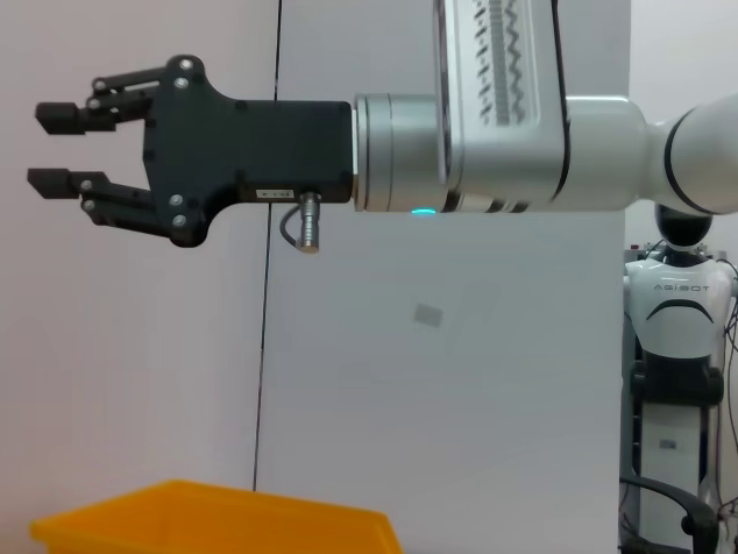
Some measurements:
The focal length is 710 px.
Checking: how far is the surface at (401, 420) from my camera right now?
A: 0.792 metres
B: 0.519 metres

A

Checking: how far is the surface at (211, 412) from my camera right now?
A: 1.081 metres
B: 0.524 metres
C: 0.753 metres
D: 1.553 metres

C

Checking: how far is the surface at (84, 64) from my camera right now?
A: 0.901 metres
B: 0.570 metres

B

Checking: how far is the surface at (513, 292) from my camera right now?
A: 7.479 metres
B: 3.495 metres
C: 0.763 metres
D: 1.633 metres

C

Checking: how far is the surface at (593, 326) from my camera right now?
A: 1.713 metres
B: 1.125 metres
C: 2.608 metres
D: 0.739 metres

D

Checking: how far is the surface at (729, 253) from my camera right now?
A: 3.932 metres
B: 2.474 metres

B

If you measured straight from the surface at (593, 326) to the surface at (211, 412) with a ruler, what would you get?
A: 0.219 metres
B: 0.410 metres
C: 0.117 metres
D: 0.063 metres

B

